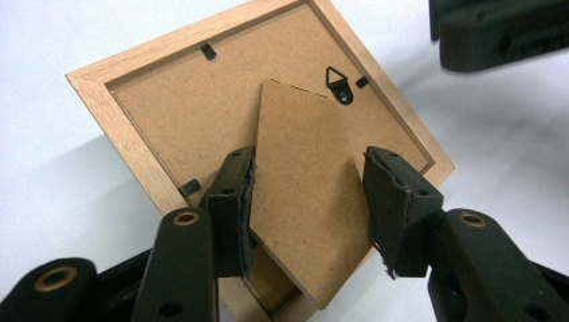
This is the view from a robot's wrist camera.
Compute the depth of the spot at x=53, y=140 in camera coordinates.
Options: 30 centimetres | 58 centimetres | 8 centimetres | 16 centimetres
16 centimetres
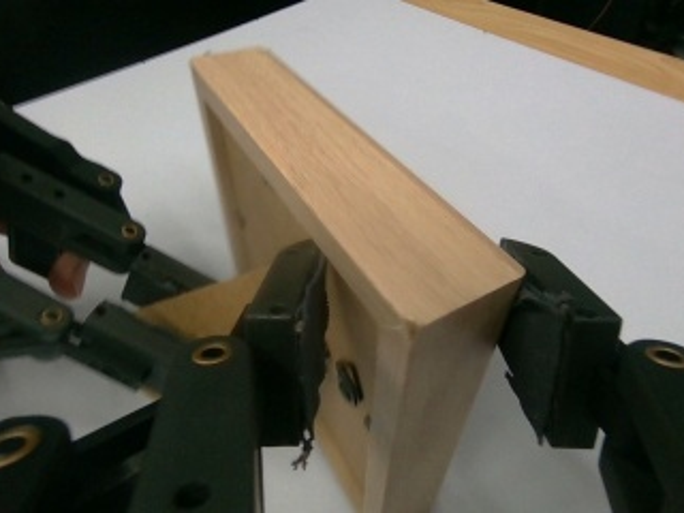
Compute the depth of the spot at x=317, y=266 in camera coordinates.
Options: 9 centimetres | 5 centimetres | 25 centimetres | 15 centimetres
9 centimetres
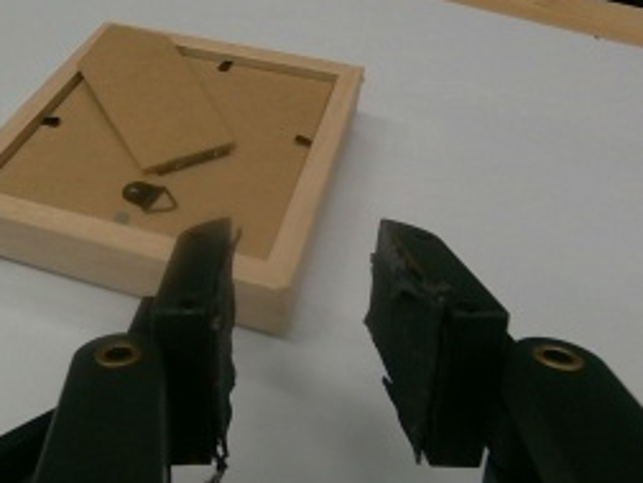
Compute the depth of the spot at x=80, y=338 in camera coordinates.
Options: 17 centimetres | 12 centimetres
17 centimetres
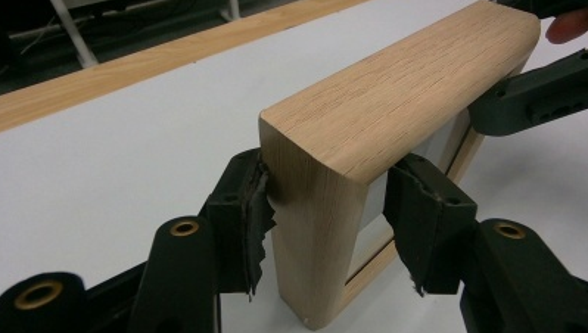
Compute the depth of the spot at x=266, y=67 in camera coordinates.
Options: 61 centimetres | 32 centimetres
32 centimetres
